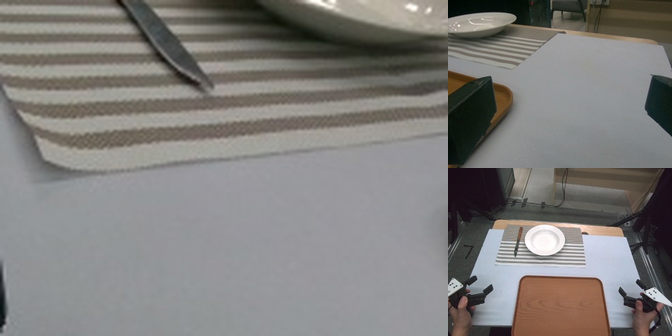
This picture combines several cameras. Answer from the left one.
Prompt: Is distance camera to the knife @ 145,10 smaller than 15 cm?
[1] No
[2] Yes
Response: [1] No

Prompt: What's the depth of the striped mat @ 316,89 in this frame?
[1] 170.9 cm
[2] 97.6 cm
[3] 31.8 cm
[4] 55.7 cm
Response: [3] 31.8 cm

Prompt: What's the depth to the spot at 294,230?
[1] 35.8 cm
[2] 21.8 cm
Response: [2] 21.8 cm

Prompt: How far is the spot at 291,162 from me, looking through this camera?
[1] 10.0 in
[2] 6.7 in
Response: [1] 10.0 in

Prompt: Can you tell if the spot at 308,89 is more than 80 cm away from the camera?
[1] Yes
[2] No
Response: [2] No

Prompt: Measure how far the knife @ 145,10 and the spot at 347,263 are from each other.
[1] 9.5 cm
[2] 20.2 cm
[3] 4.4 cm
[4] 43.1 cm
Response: [2] 20.2 cm

